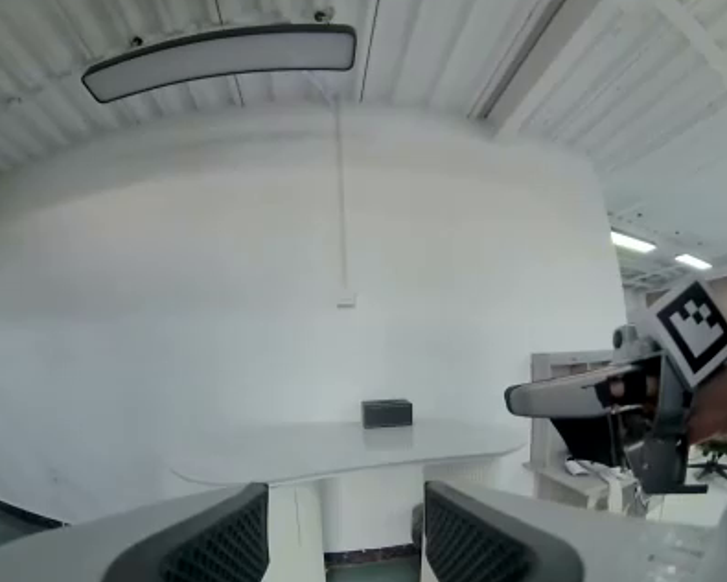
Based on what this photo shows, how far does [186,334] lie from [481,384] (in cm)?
150.8

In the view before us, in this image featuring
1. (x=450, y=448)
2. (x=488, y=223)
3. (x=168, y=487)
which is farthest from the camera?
(x=488, y=223)

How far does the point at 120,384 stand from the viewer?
42.19 inches

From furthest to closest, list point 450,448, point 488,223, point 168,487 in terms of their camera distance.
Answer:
point 488,223, point 168,487, point 450,448

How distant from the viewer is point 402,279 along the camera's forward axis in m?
1.413

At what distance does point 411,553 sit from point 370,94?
2.741 meters

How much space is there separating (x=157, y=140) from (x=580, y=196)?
2.906 meters

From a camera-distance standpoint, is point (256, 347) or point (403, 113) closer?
point (256, 347)

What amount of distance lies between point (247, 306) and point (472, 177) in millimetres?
1491

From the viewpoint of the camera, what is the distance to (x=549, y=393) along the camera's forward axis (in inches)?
7.56

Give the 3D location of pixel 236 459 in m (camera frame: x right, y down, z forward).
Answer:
(-0.380, 0.486, 0.673)

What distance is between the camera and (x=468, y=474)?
2.548 ft

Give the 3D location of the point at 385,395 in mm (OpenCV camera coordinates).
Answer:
(108, 489, 1247)

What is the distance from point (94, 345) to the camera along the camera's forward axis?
1100 millimetres

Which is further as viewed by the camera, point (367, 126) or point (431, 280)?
point (367, 126)

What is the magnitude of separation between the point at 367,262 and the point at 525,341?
3.228ft

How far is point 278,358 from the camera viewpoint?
122.4 centimetres

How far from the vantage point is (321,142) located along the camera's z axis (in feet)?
5.163

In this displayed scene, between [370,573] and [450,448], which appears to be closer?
[450,448]

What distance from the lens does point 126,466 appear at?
0.955m

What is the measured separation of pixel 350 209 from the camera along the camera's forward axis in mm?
1478

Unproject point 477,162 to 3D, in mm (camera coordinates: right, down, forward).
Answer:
(718, -835, 1705)

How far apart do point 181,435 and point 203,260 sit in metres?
0.874
